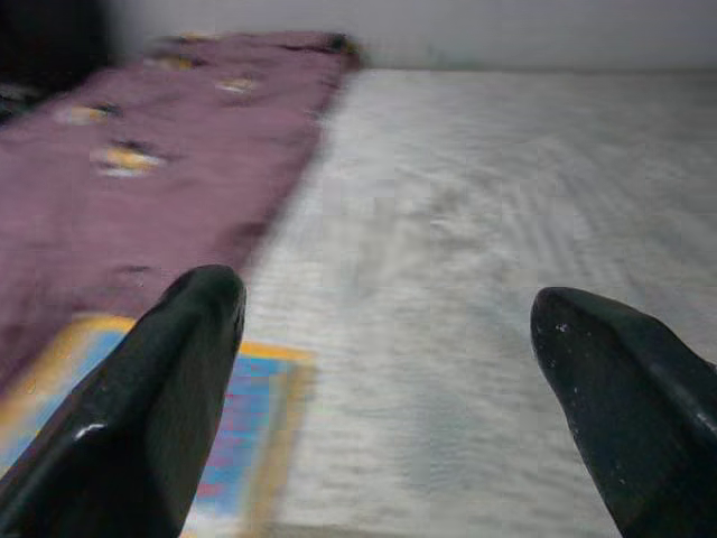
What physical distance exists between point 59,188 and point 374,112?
0.583m

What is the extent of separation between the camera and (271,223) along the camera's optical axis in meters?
0.553

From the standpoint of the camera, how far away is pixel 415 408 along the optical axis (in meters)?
0.336

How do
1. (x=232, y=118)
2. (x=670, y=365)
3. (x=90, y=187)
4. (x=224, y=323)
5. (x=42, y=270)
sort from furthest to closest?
(x=232, y=118)
(x=90, y=187)
(x=42, y=270)
(x=224, y=323)
(x=670, y=365)

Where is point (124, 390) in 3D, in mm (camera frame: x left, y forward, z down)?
(31, 59, 16)

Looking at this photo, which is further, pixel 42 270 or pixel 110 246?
pixel 110 246

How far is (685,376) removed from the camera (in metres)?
0.062

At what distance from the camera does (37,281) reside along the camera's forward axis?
1.233 ft

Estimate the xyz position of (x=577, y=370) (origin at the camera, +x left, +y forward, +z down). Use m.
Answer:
(-0.040, 0.083, 0.018)

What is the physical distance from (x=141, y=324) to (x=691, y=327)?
469mm

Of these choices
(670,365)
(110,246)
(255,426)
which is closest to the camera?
(670,365)

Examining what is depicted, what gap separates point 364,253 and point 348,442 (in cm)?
23.6

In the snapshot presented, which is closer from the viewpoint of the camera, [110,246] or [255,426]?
[255,426]

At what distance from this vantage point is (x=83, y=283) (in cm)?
39.5

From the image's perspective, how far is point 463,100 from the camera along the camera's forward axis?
3.327 feet

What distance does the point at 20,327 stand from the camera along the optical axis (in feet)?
1.107

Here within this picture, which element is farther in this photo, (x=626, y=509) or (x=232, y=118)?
(x=232, y=118)

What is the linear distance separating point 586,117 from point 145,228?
848 millimetres

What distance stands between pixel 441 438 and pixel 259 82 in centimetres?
92.2

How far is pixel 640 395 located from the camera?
0.066 m

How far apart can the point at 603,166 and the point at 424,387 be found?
0.553 meters

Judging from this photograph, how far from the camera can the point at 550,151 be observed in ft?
2.507

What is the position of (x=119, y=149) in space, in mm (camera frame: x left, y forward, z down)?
(383, 718, -191)
